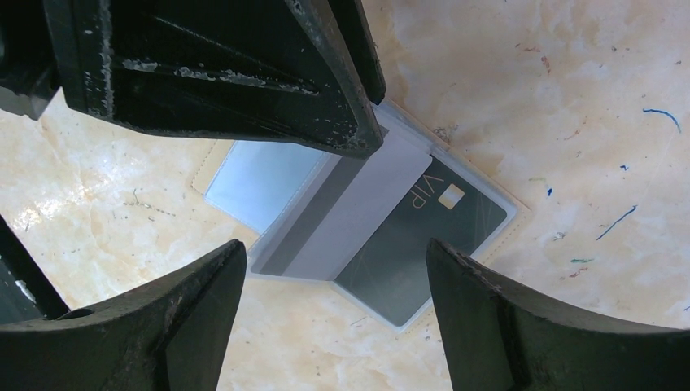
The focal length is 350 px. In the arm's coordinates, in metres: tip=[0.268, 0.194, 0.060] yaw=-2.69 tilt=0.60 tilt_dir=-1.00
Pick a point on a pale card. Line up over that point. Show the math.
Pale card: at (359, 208)
Going straight down, the gripper lands at: (340, 227)
Gap right in the picture ≈ 0.009 m
Gap up in the picture ≈ 0.009 m
Picture right, in the arm's axes = (cos(yaw), sin(yaw)) = (cos(-2.69), sin(-2.69)) = (-0.900, -0.436)
Picture up, in the arm's axes = (-sin(yaw), cos(yaw)) = (0.436, -0.900)
Move = gap right × picture right + gap up × picture up = 0.009 × (-0.900, -0.436) + 0.009 × (0.436, -0.900) = (-0.004, -0.012) m
New position = tip + move = (0.268, 0.194) + (-0.004, -0.012) = (0.264, 0.182) m
Length of the move = √((-0.004)² + (-0.012)²) = 0.013 m
Lined up before moving (within 0.02 m)? 0.013 < 0.02, so yes
